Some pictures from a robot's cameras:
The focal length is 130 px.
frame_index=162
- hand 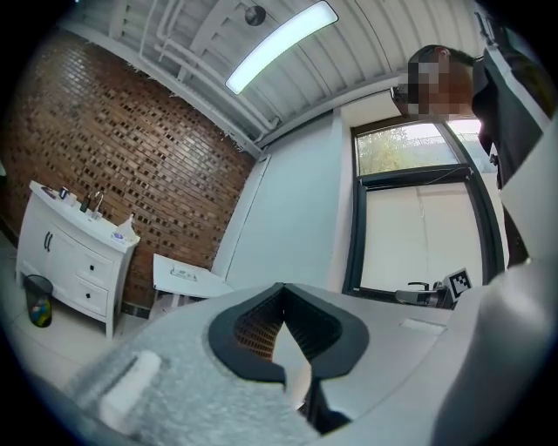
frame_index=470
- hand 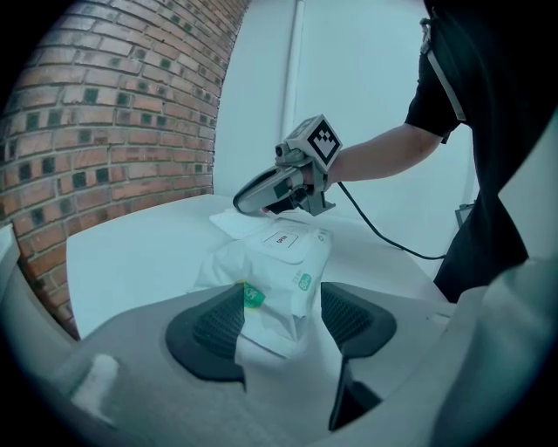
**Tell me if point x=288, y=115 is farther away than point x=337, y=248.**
yes

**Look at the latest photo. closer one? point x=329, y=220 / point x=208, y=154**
point x=329, y=220

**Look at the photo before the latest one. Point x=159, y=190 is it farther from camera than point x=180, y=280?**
yes

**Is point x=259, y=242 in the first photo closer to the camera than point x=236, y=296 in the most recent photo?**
no

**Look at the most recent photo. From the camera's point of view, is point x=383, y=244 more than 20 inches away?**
no

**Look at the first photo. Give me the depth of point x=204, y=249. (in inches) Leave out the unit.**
53.7

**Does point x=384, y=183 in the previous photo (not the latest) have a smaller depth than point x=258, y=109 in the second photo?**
no

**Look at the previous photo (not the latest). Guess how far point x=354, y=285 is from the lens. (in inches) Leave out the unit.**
26.8

